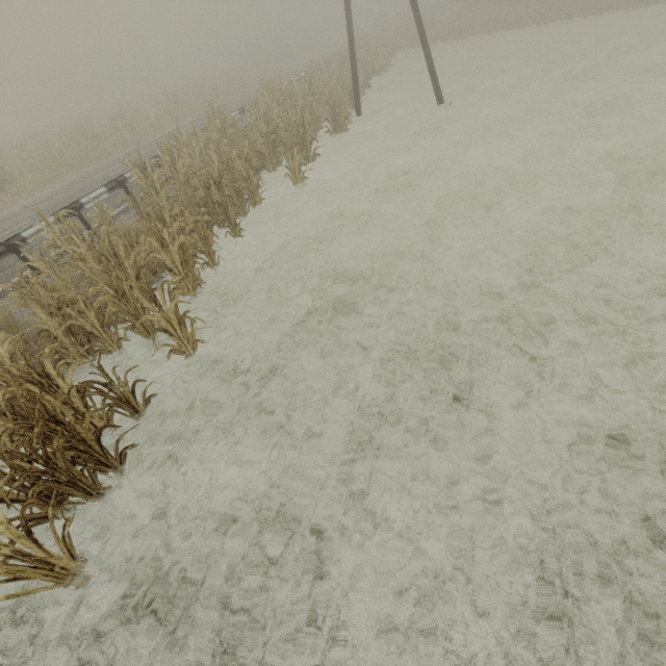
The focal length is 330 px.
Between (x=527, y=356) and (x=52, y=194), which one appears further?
(x=52, y=194)

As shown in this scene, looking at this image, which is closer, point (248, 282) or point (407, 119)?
point (248, 282)

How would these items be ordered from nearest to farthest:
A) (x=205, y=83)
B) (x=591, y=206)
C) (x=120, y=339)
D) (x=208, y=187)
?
(x=120, y=339)
(x=591, y=206)
(x=208, y=187)
(x=205, y=83)

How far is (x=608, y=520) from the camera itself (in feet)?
10.4

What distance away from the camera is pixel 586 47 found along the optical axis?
789 inches

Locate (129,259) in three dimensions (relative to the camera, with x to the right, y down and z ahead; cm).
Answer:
(-373, -135, 611)

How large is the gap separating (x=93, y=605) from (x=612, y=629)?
15.5 ft

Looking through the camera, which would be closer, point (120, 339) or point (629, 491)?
point (629, 491)

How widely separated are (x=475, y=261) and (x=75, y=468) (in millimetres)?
6924

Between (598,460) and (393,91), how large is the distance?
25.4 meters

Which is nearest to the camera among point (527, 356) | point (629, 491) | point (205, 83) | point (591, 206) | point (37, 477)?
point (629, 491)

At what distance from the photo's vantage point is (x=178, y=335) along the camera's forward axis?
5.30 meters

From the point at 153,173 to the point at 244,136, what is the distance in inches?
162

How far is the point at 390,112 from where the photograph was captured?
17281mm

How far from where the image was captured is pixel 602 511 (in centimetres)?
322

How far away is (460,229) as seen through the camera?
24.6ft

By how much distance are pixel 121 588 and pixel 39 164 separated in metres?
23.2

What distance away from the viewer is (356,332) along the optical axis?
18.5 ft

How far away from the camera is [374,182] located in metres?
10.4

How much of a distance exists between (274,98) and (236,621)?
58.1 feet

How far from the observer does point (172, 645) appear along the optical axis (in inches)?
120

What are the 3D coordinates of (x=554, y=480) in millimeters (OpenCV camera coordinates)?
(2318, 1543, 3490)

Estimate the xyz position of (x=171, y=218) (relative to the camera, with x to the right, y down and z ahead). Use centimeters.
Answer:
(-337, -239, 693)
